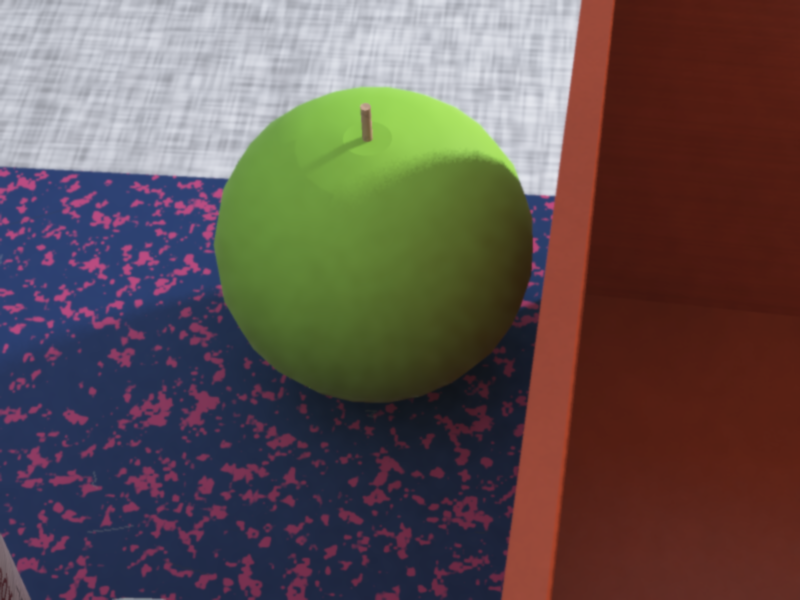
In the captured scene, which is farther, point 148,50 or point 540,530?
point 148,50

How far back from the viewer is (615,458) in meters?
0.38

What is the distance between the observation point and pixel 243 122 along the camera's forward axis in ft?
4.64

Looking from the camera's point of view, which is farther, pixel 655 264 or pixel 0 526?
pixel 655 264

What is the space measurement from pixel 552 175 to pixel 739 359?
3.185 feet

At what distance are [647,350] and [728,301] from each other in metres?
0.03

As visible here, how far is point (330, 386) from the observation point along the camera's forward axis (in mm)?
364

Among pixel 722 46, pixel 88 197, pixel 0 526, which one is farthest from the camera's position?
pixel 88 197

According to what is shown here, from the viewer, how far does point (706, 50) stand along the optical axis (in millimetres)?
340

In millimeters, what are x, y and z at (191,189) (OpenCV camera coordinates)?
(-64, -34, 448)

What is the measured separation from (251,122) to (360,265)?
109.5 centimetres

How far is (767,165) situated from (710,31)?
0.04 meters

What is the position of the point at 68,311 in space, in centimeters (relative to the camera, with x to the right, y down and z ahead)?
(-9.4, 0.3, 41.8)

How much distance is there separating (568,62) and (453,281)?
114.5 centimetres

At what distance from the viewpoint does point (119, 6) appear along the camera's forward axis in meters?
1.53

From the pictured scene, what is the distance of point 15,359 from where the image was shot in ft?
1.34

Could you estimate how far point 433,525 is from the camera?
1.211 ft

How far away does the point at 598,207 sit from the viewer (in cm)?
38.5

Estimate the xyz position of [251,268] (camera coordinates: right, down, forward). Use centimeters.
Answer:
(-3.6, -0.8, 35.2)

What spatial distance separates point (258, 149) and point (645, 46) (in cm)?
9.7

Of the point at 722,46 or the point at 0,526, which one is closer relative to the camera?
the point at 722,46

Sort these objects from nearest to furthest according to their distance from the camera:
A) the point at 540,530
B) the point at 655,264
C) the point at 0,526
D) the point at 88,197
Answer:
the point at 540,530 < the point at 0,526 < the point at 655,264 < the point at 88,197

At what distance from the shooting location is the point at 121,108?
4.701 feet
